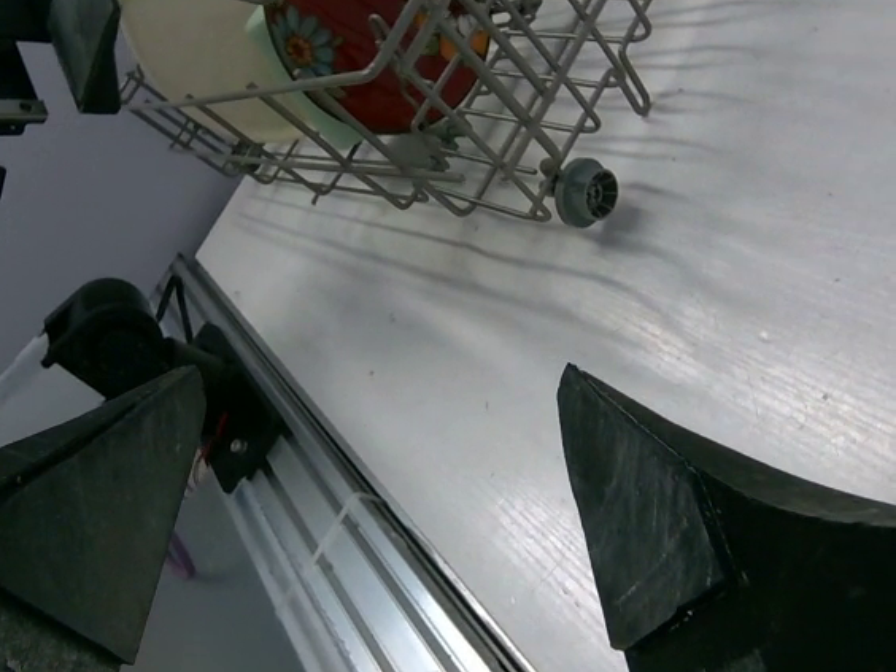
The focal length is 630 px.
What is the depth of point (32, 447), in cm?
9.4
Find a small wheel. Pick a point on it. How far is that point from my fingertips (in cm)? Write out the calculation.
Where the fingertips would meet: pixel (377, 384), depth ≈ 14.9 cm
Small wheel: pixel (583, 191), depth ≈ 31.2 cm
Forward = object depth - fingertip depth = 31.2 - 14.9 = 16.3 cm
Right of the fingertips ≈ 9.7 cm
Down from the fingertips ≈ -7.6 cm
Total distance = sqrt(forward^2 + right^2 + down^2) = sqrt(16.3^2 + 9.7^2 + (-7.6)^2) = 20.4 cm
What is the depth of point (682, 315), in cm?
28.8
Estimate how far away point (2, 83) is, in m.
0.334
